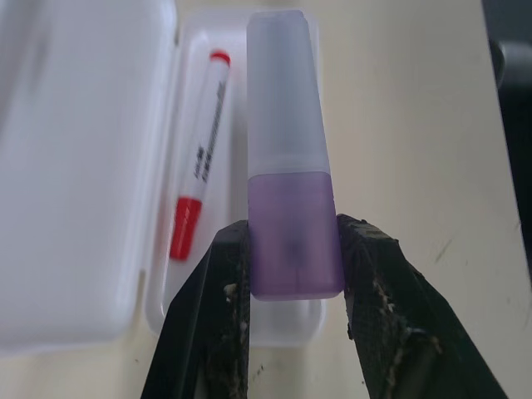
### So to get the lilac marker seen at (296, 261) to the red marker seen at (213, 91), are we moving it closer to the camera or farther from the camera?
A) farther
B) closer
A

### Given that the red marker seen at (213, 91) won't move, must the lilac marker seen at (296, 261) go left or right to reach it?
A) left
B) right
A

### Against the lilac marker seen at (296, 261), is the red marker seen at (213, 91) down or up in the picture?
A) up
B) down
A

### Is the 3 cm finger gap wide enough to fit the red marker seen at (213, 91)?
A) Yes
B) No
A

